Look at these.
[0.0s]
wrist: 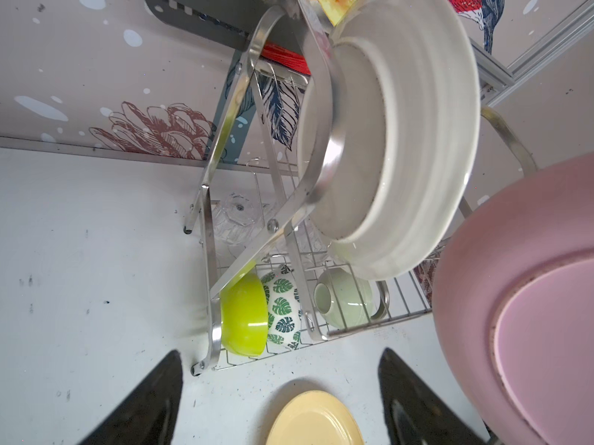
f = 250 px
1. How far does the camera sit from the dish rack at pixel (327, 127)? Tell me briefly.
13.4 cm.
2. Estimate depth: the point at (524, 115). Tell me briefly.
65.0 cm, roughly.
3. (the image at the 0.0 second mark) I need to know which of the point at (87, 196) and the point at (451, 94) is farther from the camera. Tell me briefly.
The point at (87, 196) is more distant.
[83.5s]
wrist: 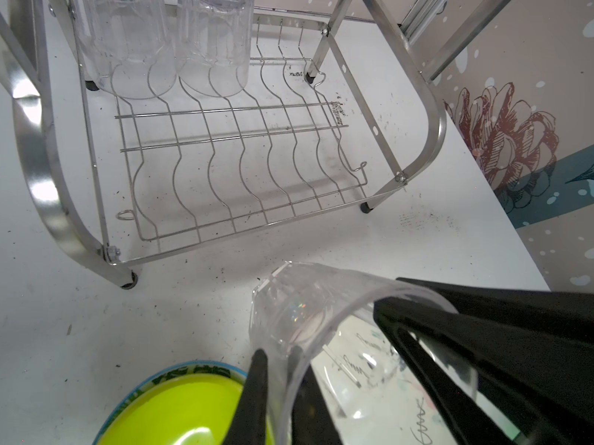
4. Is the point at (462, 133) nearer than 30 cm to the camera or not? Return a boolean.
false
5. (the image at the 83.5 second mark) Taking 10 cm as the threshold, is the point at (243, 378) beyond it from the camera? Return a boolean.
true
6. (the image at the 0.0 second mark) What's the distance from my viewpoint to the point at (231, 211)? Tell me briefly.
38.5 cm.
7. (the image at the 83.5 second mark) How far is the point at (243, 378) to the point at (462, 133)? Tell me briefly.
That's roughly 68.0 cm.
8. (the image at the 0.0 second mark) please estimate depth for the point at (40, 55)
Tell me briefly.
32.8 cm from the camera.
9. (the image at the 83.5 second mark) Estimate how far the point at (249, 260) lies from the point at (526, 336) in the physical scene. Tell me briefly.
approx 23.9 cm
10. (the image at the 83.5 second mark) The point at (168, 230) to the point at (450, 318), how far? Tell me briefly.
My estimate is 25.7 cm.
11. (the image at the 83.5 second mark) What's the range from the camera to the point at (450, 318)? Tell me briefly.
It's about 9.6 cm away.
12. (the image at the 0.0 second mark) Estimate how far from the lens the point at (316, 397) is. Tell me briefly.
44.6 cm, roughly.
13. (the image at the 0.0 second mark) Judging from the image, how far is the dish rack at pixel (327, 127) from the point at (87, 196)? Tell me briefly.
Estimated: 46.8 cm.
